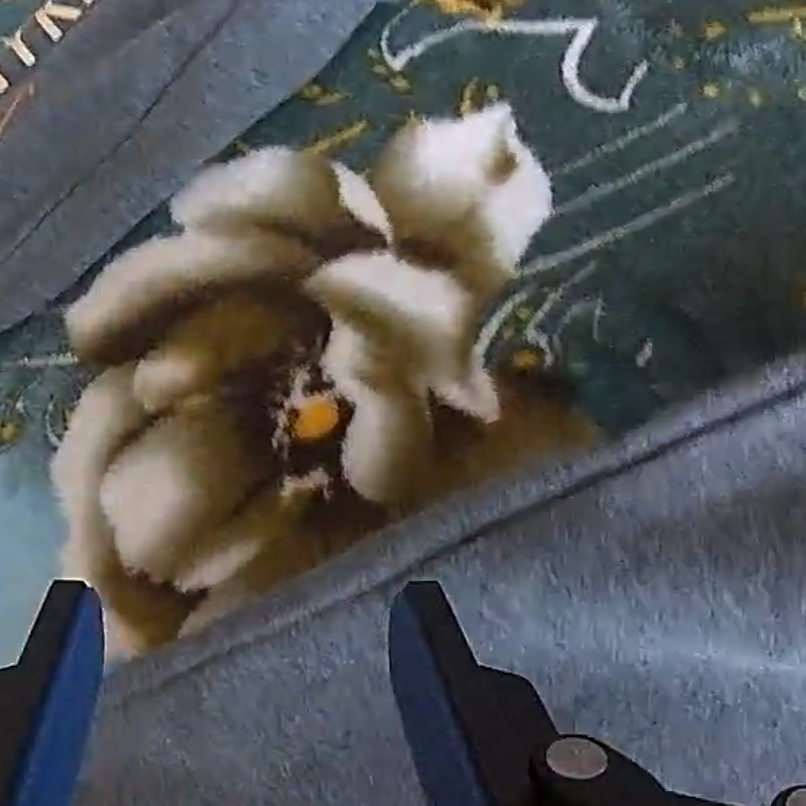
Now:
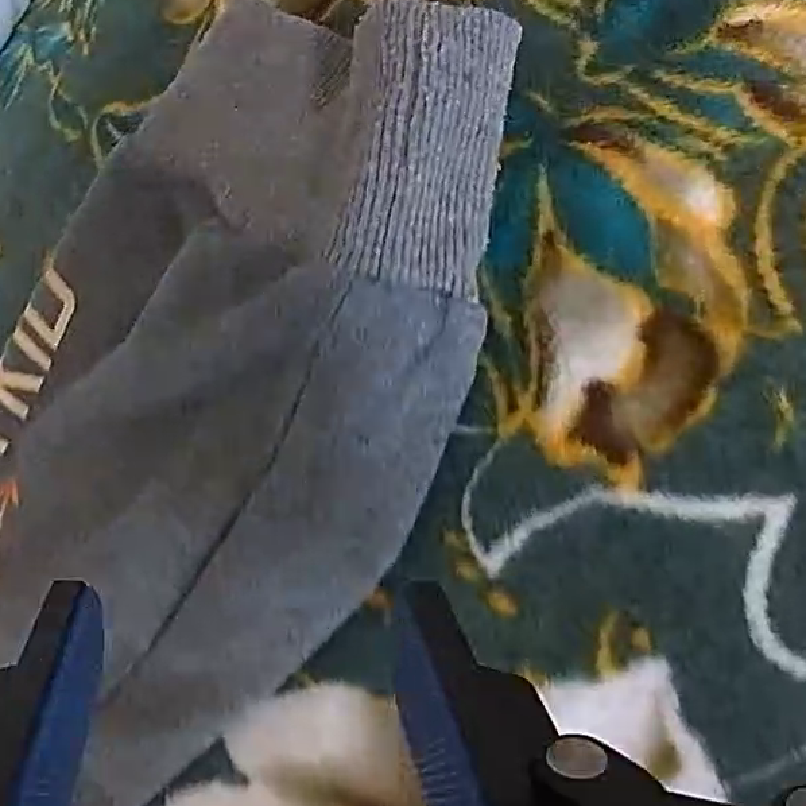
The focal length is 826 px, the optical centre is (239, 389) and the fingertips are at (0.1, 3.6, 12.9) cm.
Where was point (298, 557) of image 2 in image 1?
[265, 36]
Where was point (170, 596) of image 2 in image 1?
[163, 80]
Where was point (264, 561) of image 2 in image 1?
[241, 44]
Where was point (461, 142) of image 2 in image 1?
out of view
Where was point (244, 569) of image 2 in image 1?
[225, 52]
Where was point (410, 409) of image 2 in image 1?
out of view
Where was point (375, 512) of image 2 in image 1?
[325, 16]
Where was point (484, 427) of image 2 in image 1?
out of view
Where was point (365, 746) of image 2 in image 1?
[287, 183]
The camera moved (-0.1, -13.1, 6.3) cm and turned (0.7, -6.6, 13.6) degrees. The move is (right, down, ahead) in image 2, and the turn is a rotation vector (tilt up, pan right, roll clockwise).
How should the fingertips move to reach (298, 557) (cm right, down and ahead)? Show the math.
In image 1: (265, 36)
Lens distortion: large, but it has little effect on this depth
Without the rotation = (265, 36) rotated by (-0.7, 6.6, -13.6) degrees = (277, 39)
Disparity in y = 39 - 557 = -518 px
Pixels from centre = 39 - 389 = -350 px
Depth = (focal length * move down - pixels from centre * move ahead) / disparity = (826 * (-13.1) - (-350) * 6.3) / (-518) = (-10820.6 - (-2205)) / (-518) = -8615.6 / (-518) = 16.6 cm
Right of the camera = (x - centre x) * depth / focal length = (298 - 239) * 16.6 / 826 = 1.2 cm
Down from the camera = (y - centre y) * depth / focal length = (557 - 389) * 16.6 / 826 = 3.4 cm
Offset = (right, down, depth) - fingertips = (1.2, 3.4, 16.6) - (0.1, 3.6, 12.9) = (1.1, -0.2, 3.7) cm
Is that point where the fingertips would close? no
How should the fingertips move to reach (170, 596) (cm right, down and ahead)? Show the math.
In image 1: (163, 80)
Lens distortion: large, but it has little effect on this depth
Without the rotation = (163, 80) rotated by (-0.7, 6.6, -13.6) degrees = (189, 109)
Disparity in y = 109 - 596 = -487 px
Pixels from centre = 109 - 389 = -280 px
Depth = (focal length * move down - pixels from centre * move ahead) / disparity = (826 * (-13.1) - (-280) * 6.3) / (-487) = (-10820.6 - (-1764)) / (-487) = -9056.6 / (-487) = 18.6 cm
Right of the camera = (x - centre x) * depth / focal length = (170 - 239) * 18.6 / 826 = -1.6 cm
Down from the camera = (y - centre y) * depth / focal length = (596 - 389) * 18.6 / 826 = 4.7 cm
Offset = (right, down, depth) - fingertips = (-1.6, 4.7, 18.6) - (0.1, 3.6, 12.9) = (-1.7, 1.1, 5.7) cm
Is that point where the fingertips would close? no
